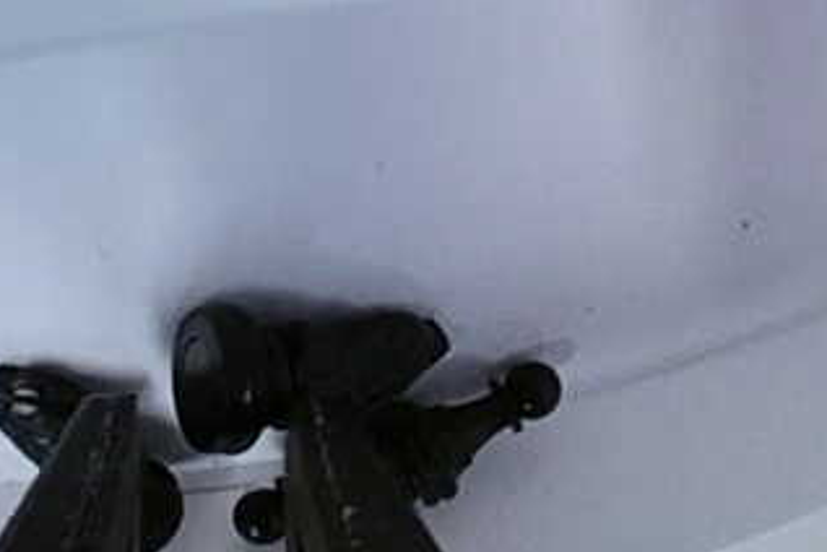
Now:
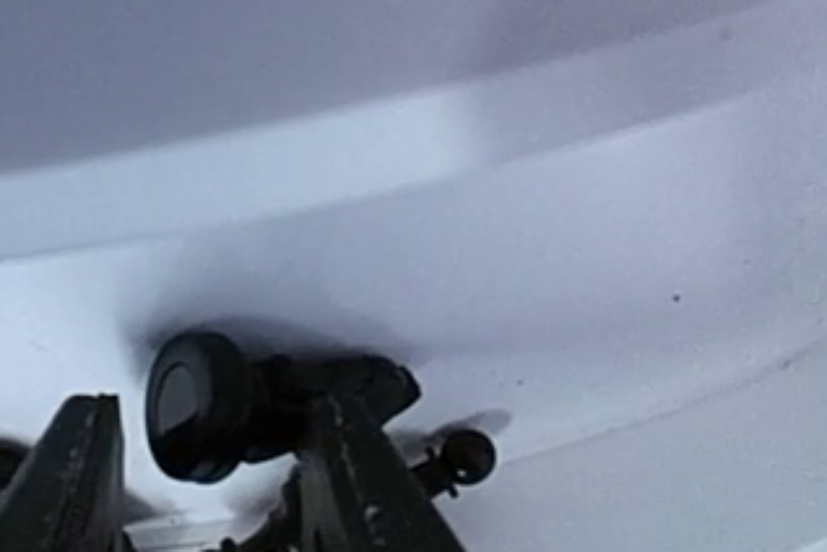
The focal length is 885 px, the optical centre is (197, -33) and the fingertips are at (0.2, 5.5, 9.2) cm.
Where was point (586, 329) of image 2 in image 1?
[655, 251]
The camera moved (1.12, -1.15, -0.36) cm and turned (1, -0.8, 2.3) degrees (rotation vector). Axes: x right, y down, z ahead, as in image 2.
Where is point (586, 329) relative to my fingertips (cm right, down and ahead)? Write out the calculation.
Match in image 1: (655, 251)
Lens distortion: too large to triangulate
Estimated depth ~ 10.1 cm
Right of the camera ~ 5.1 cm
Down from the camera ~ 4.7 cm
From the fingertips = (right, down, depth) - fingertips = (5.1, 4.7, 10.1) - (0.2, 5.5, 9.2) = (4.9, -0.8, 0.9) cm
Between the fingers? maybe
